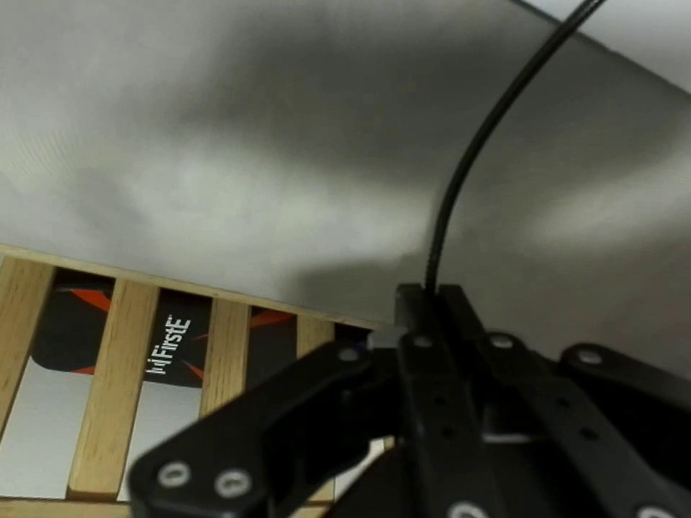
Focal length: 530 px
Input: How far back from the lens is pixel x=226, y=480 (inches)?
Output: It's about 3.3in away.
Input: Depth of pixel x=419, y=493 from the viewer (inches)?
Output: I'd say 2.9in.
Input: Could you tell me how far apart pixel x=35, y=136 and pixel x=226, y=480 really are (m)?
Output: roughly 0.123m
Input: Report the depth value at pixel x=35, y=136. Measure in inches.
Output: Roughly 6.1in from the viewpoint.
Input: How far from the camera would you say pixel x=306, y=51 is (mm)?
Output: The camera is 143mm from pixel x=306, y=51.
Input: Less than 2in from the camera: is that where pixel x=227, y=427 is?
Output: No.
